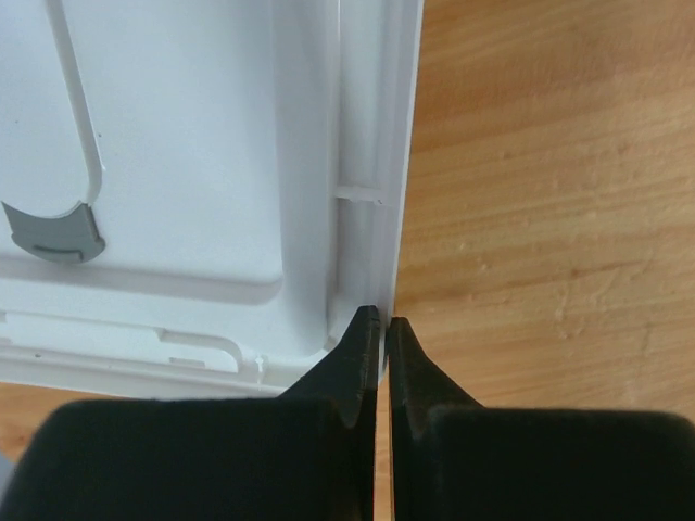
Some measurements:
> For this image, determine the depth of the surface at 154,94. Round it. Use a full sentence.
Along the camera's viewing axis, the surface at 154,94 is 5 in out.
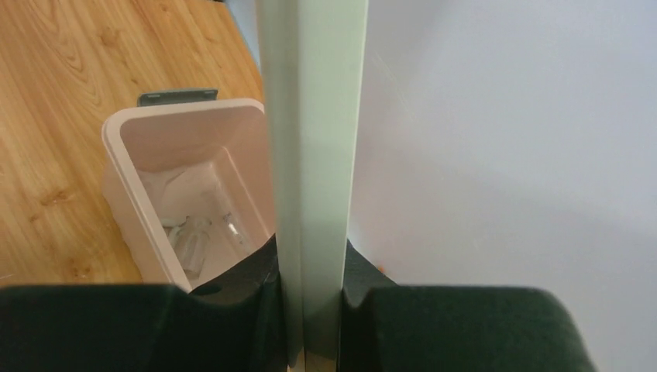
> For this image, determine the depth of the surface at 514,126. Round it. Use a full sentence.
Along the camera's viewing axis, the surface at 514,126 is 19 in out.
